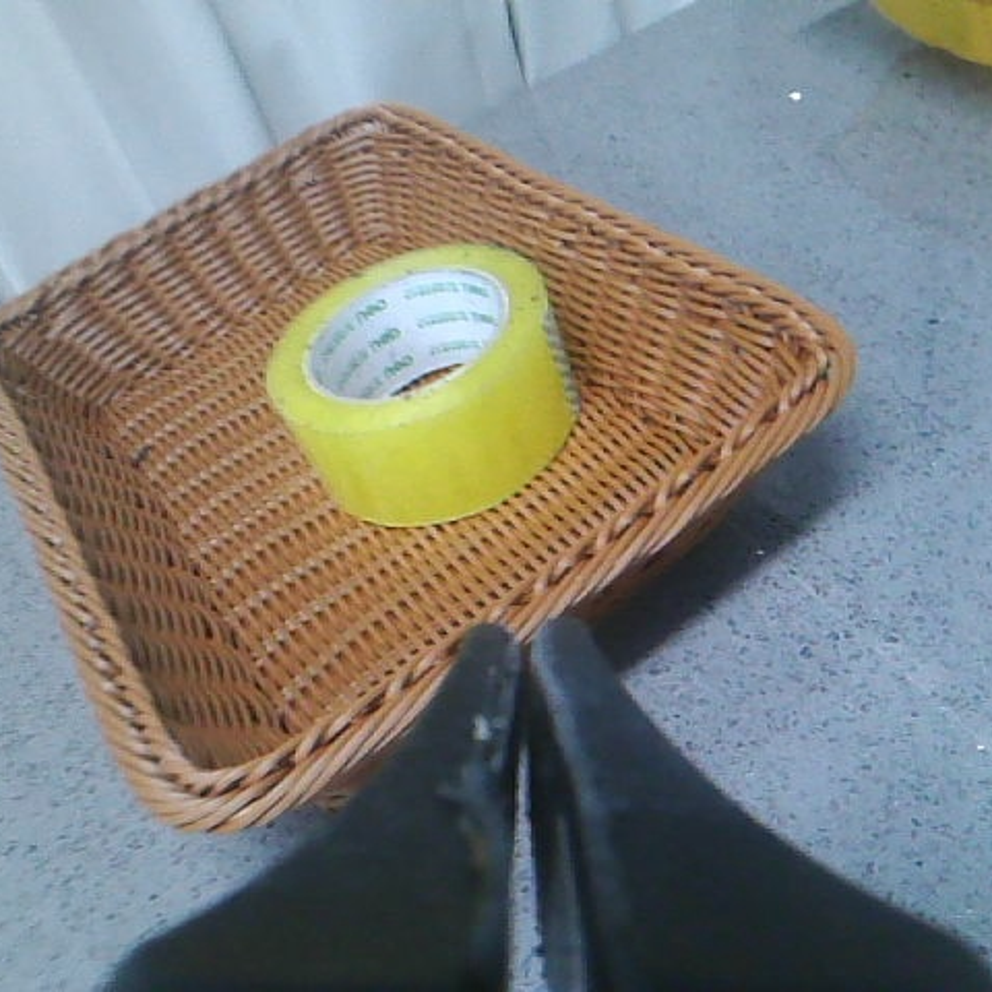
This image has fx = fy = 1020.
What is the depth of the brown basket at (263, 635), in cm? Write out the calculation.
Real span ≈ 23.4 cm
Edges: (62, 614), (672, 239)
Span in the image = sqrt((672 - 62)^2 + (614 - 239)^2) = 716 px
Distance from the camera = focal length * real span / span in the image = 1020 * 23.4 / 716 = 33.3 cm
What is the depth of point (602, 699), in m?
0.09
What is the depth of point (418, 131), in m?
0.48
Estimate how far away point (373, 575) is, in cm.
35.5
